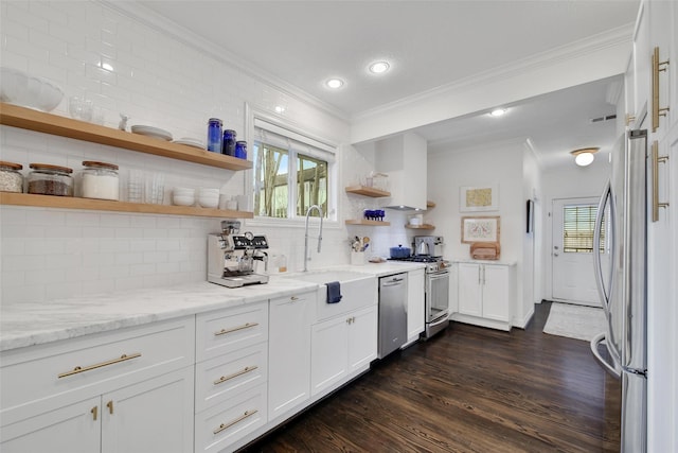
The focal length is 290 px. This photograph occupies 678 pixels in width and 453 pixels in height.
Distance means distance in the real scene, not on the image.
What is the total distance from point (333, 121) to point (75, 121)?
2.33 meters

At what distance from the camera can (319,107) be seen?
3.11 m

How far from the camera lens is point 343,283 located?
2367mm

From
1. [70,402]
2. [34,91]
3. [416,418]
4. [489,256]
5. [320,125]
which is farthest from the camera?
[489,256]

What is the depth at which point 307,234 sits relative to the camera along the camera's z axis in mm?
2883

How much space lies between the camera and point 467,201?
4637mm

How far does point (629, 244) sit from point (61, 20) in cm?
307

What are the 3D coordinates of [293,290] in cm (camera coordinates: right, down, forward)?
(-30, 42, 192)

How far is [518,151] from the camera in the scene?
4.20 m

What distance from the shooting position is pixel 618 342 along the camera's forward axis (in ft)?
4.54

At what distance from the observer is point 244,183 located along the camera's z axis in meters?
2.44

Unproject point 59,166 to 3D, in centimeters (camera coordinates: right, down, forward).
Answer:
(-146, -31, 152)

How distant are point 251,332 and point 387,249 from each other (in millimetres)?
2767

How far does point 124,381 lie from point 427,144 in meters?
4.51

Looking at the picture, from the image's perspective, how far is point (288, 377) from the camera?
1924mm

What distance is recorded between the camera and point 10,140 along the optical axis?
1426 millimetres

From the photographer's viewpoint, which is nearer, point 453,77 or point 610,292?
point 610,292

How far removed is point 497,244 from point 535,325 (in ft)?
4.33

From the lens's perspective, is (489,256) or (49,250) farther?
(489,256)

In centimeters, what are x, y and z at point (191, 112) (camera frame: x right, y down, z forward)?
(-108, -83, 213)

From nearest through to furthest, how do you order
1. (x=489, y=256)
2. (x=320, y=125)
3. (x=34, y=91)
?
1. (x=34, y=91)
2. (x=320, y=125)
3. (x=489, y=256)

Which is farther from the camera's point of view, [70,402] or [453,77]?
[453,77]

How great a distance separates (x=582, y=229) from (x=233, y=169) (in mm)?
6681
